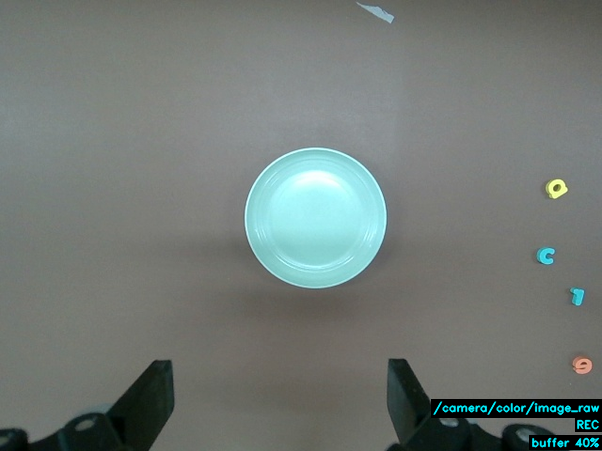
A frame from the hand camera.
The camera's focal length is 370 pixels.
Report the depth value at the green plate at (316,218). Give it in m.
0.529 m
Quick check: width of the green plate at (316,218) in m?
0.198 m
